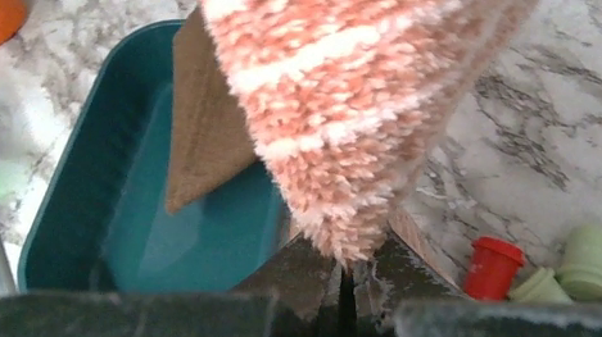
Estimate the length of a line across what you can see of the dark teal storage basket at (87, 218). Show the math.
True span: about 16.6 cm
Opposite edges: (68, 142), (281, 231)
Span in the image = sqrt((281 - 68)^2 + (231 - 142)^2) = 231 px
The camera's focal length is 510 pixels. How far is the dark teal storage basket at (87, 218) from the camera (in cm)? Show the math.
Distance from the camera = focal length * true span / span in the image = 510 * 16.6 / 231 = 36.6 cm
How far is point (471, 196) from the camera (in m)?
0.38
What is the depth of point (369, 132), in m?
0.08
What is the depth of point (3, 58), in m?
0.50
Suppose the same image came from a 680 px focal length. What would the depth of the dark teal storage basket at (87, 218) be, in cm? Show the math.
Distance from the camera = focal length * true span / span in the image = 680 * 16.6 / 231 = 48.9 cm
